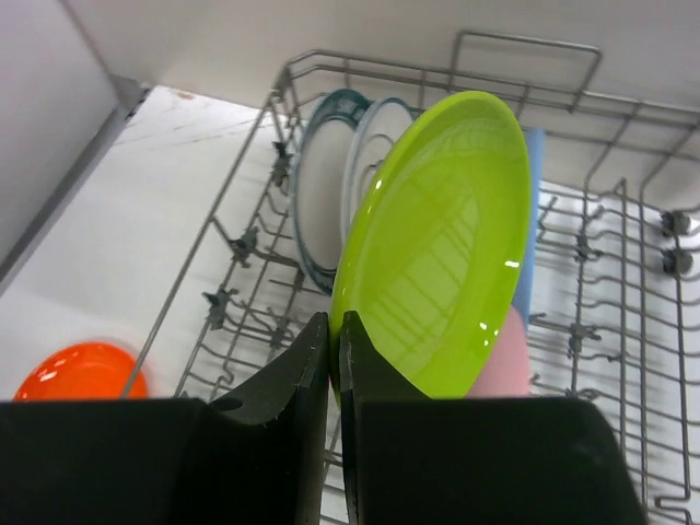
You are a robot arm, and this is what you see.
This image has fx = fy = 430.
Compute the norm of the vector from the spot at pixel (x=188, y=218) to the spot at pixel (x=671, y=206). Answer in centimeters.
Answer: ~61.0 cm
Tell me the distance from the camera to the spot at pixel (x=354, y=184). Answer in centimeters.
Answer: ~34.8 cm
I'd like the distance from the camera to the lime-green plate. Answer in centimeters. It may not be in the frame, in which case answer "null".
Answer: ~20.0 cm
